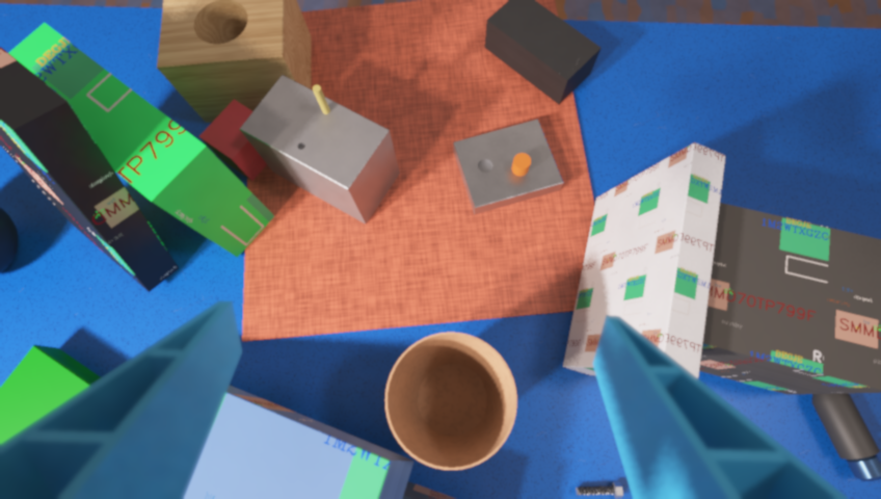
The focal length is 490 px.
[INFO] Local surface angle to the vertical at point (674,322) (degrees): 74
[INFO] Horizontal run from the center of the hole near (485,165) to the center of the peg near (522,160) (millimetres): 25
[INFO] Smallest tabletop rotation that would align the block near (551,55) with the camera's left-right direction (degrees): 44
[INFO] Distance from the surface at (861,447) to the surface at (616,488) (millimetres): 143
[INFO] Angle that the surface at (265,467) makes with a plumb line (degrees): 71
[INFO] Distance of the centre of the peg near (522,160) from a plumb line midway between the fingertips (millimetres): 154
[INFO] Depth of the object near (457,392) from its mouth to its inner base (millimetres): 83
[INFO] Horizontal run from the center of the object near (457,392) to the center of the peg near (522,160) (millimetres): 164
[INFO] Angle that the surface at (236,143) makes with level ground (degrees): 1
